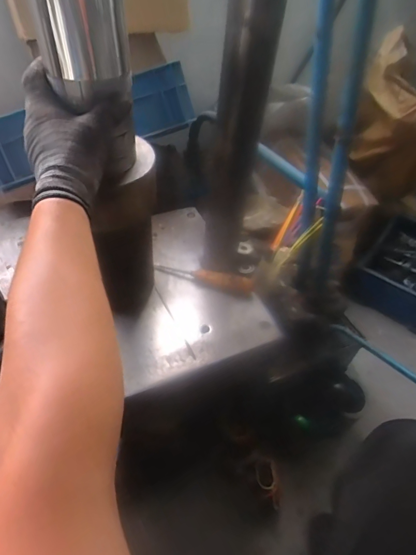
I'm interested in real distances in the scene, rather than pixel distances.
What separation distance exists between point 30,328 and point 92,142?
8.19 inches

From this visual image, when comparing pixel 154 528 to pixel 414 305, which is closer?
pixel 154 528

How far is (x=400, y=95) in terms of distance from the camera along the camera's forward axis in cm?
93.7

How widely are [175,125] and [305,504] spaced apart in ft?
2.857

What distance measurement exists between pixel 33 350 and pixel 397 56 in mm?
1089

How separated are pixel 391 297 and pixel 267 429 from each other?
0.633m

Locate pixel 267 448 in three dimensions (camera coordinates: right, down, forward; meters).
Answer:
(0.136, 0.390, 0.827)

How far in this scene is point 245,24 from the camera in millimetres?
404

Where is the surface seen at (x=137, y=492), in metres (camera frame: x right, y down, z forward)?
(-0.140, 0.430, 0.723)

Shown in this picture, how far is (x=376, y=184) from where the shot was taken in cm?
130.3

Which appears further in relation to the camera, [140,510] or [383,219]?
[383,219]

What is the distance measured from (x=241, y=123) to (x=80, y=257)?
303 mm

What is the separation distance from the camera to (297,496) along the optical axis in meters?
0.810

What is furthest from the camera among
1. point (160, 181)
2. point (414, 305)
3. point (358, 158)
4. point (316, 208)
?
point (358, 158)

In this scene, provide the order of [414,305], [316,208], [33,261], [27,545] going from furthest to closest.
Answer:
1. [414,305]
2. [316,208]
3. [33,261]
4. [27,545]

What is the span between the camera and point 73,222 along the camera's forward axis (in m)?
0.328

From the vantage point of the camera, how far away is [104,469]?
0.212 metres

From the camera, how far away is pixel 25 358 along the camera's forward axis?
9.05 inches

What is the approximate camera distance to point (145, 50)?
30.19 inches

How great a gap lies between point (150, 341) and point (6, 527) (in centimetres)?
42.4

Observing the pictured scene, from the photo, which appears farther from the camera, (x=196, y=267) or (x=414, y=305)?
(x=414, y=305)

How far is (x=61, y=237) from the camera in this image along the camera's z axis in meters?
0.307

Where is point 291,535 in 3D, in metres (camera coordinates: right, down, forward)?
(0.181, 0.558, 0.781)
